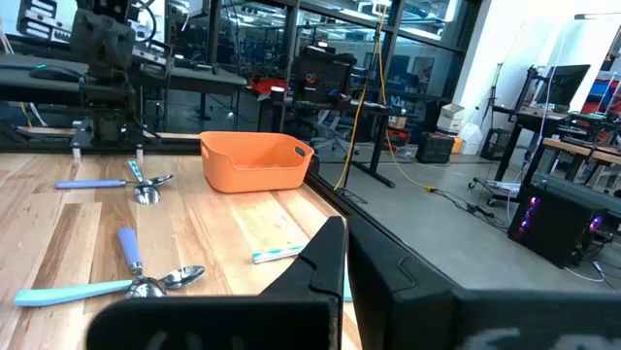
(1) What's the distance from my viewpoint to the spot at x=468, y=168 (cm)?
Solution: 472.4 centimeters
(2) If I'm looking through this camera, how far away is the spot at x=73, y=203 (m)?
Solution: 0.442 meters
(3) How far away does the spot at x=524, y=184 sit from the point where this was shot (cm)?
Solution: 284.1 centimeters
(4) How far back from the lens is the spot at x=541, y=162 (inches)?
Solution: 106.7 inches
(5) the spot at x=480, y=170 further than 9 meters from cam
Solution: No
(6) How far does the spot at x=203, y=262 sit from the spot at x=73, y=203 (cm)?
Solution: 23.0 centimeters
